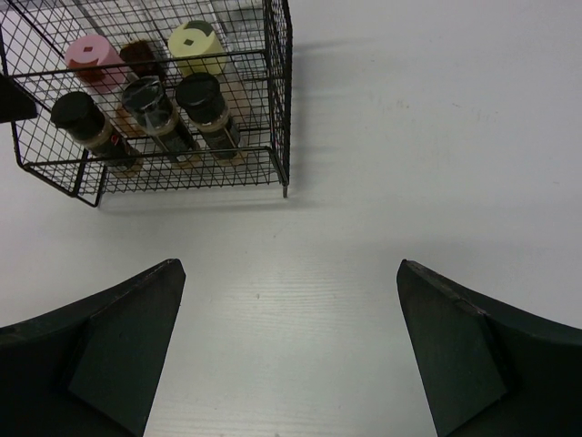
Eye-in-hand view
the black-capped jar at pixel (75, 114) distance from lens (inches):
13
real length of the black-capped jar at pixel (75, 114) (inches):
4
Euclidean the rack at pixel (85, 181)–the black-capped jar at pixel (75, 114) (inches):
6
